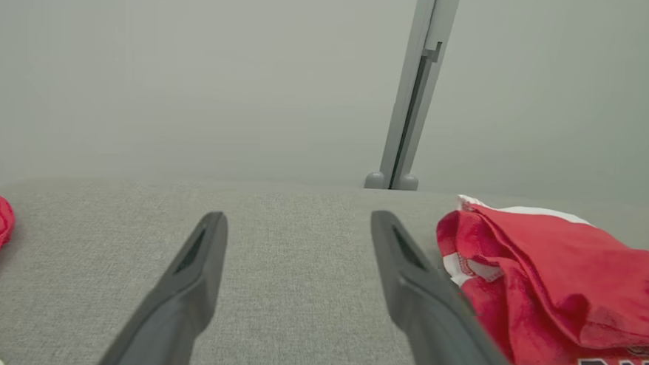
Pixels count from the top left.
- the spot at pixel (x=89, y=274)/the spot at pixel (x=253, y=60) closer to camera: spot at pixel (x=89, y=274)
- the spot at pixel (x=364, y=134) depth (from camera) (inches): 28.5
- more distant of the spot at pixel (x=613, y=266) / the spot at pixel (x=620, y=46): spot at pixel (x=620, y=46)
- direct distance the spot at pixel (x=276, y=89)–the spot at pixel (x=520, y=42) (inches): 17.6
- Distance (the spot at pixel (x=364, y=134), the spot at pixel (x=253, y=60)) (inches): 9.8
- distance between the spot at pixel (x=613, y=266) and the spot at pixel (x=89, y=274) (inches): 14.0
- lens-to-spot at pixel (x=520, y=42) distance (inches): 26.4
